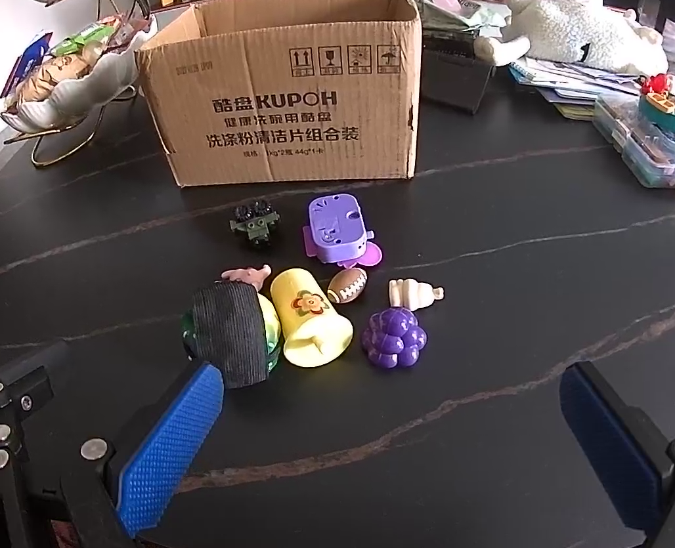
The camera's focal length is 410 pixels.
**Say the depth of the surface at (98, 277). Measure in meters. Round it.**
0.32 meters

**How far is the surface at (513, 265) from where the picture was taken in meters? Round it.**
0.29 meters

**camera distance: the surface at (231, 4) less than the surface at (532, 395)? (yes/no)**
no

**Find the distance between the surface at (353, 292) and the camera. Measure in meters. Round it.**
0.27 meters

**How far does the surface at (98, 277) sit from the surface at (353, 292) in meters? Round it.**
0.24 meters

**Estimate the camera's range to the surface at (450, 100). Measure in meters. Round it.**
0.44 meters

